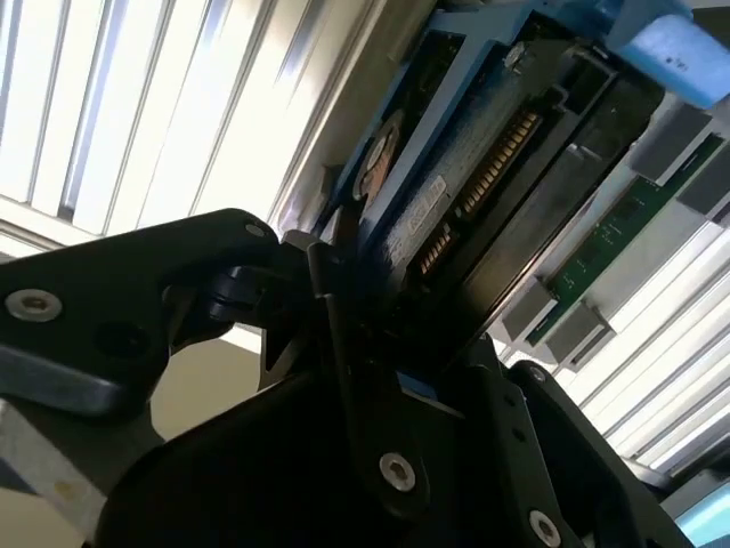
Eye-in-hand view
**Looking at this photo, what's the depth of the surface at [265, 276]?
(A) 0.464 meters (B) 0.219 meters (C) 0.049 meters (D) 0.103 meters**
D

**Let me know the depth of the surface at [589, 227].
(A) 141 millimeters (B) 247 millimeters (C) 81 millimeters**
B

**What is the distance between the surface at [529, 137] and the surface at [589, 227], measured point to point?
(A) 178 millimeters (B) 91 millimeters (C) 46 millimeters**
A

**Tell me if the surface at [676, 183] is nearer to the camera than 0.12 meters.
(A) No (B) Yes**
A

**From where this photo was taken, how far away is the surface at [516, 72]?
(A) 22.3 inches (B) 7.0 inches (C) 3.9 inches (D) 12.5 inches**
C

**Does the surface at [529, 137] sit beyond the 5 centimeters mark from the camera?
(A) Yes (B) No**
A

